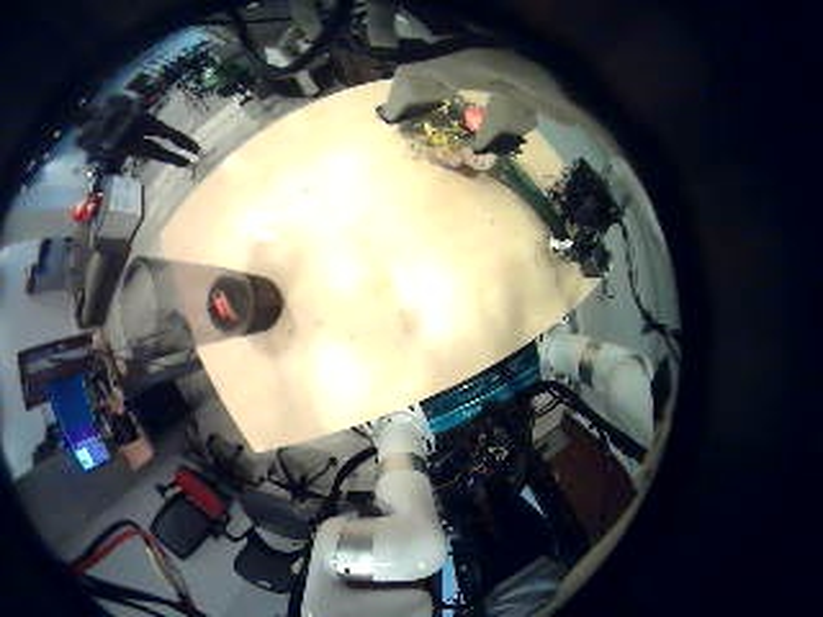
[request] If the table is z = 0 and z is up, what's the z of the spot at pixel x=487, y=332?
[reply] 0 centimeters.
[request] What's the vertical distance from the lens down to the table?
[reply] 36 centimeters.
